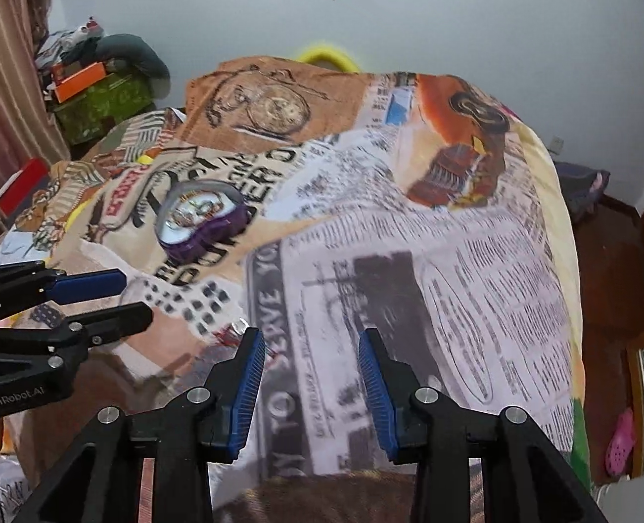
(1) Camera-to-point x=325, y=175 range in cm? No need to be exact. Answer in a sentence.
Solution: Point x=325, y=175 lies at roughly 36 cm from the camera.
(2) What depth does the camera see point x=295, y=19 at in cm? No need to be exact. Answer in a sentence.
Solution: Seen from the camera, point x=295, y=19 lies at a depth of 105 cm.
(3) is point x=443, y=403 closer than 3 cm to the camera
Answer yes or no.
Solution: No
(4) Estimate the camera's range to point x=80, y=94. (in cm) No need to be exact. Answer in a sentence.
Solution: The picture puts point x=80, y=94 at a depth of 98 cm.
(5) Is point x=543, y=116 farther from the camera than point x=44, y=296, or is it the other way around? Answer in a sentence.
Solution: Of point x=543, y=116 and point x=44, y=296, the one with the larger depth is point x=543, y=116.
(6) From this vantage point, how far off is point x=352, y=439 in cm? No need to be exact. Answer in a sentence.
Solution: The z-distance from the camera to point x=352, y=439 is 15 cm.
